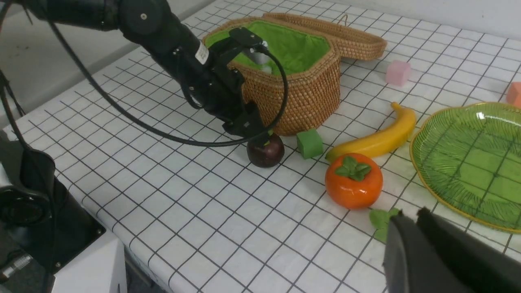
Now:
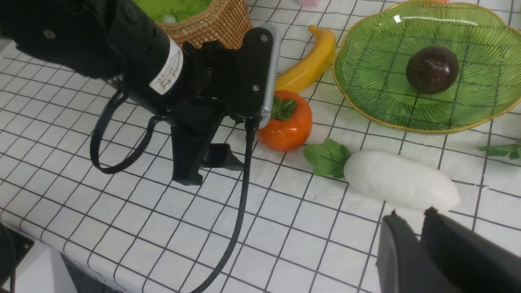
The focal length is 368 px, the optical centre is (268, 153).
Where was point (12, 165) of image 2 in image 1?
[102, 159]
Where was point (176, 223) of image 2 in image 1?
[235, 247]
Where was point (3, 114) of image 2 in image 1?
[104, 114]
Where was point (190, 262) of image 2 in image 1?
[241, 287]
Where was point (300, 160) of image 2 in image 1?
[362, 221]
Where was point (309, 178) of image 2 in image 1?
[367, 240]
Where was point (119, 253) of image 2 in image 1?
[179, 261]
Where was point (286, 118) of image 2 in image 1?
[359, 180]
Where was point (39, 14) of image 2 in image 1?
moved
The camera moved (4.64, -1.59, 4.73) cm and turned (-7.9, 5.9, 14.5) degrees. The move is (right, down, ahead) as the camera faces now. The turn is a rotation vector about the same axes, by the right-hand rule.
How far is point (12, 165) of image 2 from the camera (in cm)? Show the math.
In image 1: (102, 159)
Lens distortion: small
With the camera's turn undone = (102, 159) rotated by (7.9, -5.9, -14.5) degrees = (55, 156)
Disparity in x = 55 − 12 = 43 px
Pixels from centre = 55 − 268 = -213 px
Depth = (focal length × move right − pixels from centre × move ahead) / disparity = (368 × 4.64 − (-213) × 4.73) / 43 = (1707.52 − (-1007.49)) / 43 = 2715.01 / 43 = 63.1 cm
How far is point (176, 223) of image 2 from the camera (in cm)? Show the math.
In image 1: (235, 247)
Lens distortion: small
With the camera's turn undone = (235, 247) rotated by (7.9, -5.9, -14.5) degrees = (216, 206)
Disparity in x = 216 − 176 = 40 px
Pixels from centre = 216 − 268 = -52 px
Depth = (focal length × move right − pixels from centre × move ahead) / disparity = (368 × 4.64 − (-52) × 4.73) / 40 = (1707.52 − (-245.96)) / 40 = 1953.48 / 40 = 48.8 cm
